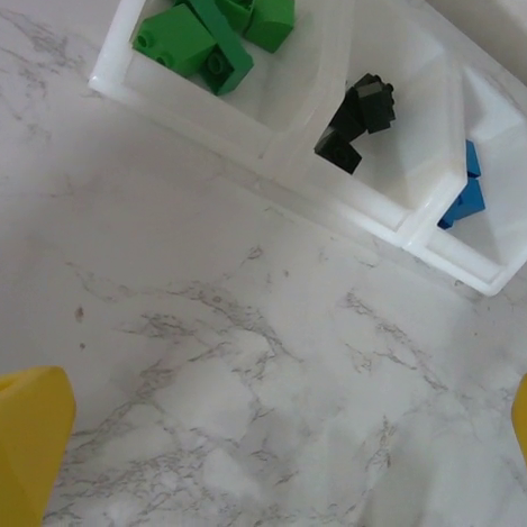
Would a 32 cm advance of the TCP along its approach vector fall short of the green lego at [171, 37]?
nope

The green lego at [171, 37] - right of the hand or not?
nope

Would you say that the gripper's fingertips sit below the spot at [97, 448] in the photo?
nope

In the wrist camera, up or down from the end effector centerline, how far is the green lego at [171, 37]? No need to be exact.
up 6 cm

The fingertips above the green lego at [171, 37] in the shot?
nope

